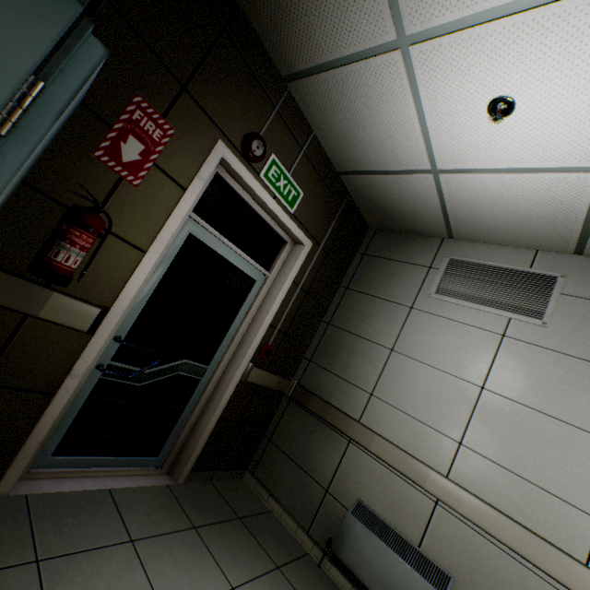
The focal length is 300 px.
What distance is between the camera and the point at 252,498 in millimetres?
2967

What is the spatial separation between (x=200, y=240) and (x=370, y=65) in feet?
5.45

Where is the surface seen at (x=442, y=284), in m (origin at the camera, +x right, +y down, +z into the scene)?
(1.49, -0.11, 2.97)

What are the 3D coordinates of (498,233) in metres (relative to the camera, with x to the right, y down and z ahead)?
(1.86, -0.56, 2.70)

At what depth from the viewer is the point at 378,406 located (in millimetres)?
2826

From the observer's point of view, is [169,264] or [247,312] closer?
[169,264]

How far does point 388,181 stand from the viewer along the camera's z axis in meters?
2.77

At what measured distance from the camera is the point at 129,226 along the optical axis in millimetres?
1819

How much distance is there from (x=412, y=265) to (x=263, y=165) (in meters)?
1.92

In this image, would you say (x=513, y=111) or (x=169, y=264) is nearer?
(x=513, y=111)

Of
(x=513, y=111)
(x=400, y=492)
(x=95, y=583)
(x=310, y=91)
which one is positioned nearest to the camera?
(x=95, y=583)

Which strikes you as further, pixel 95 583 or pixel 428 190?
pixel 428 190

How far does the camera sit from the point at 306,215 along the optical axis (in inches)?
114

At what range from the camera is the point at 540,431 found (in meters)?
2.15

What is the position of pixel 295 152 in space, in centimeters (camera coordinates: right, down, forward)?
(0, -126, 260)

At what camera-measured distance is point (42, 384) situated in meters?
1.71

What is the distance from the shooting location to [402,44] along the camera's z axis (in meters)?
1.68

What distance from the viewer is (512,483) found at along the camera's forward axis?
2.12 metres

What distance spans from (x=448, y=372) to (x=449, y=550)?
1.29 meters

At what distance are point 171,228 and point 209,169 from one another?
499mm

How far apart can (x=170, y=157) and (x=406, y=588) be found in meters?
3.36

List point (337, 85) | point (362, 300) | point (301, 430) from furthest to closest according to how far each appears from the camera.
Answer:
point (362, 300), point (301, 430), point (337, 85)

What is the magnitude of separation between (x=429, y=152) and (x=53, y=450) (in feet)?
11.2
